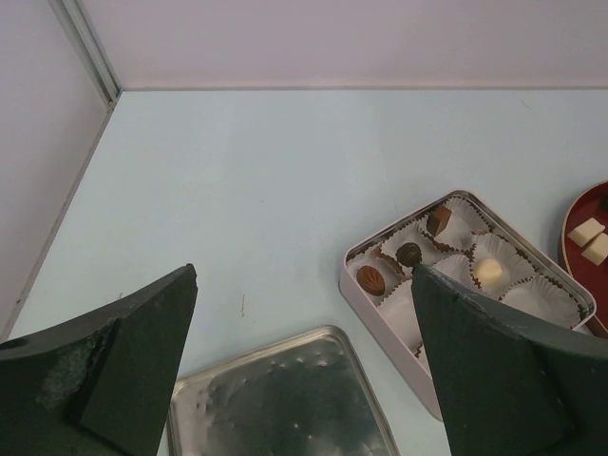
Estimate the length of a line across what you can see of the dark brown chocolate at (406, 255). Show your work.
Real span ~ 2.6 cm
Opposite edges: (398, 260), (420, 249)
Span in the image = sqrt((420 - 398)**2 + (260 - 249)**2) = 25 px
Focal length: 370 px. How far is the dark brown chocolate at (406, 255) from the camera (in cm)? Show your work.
Depth = focal length * real span / span in the image = 370 * 2.6 / 25 = 38.5 cm
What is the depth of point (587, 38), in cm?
56.8
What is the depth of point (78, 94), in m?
0.567
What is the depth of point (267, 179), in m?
0.504
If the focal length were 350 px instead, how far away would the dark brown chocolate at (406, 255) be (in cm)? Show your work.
Depth = focal length * real span / span in the image = 350 * 2.6 / 25 = 36.4 cm
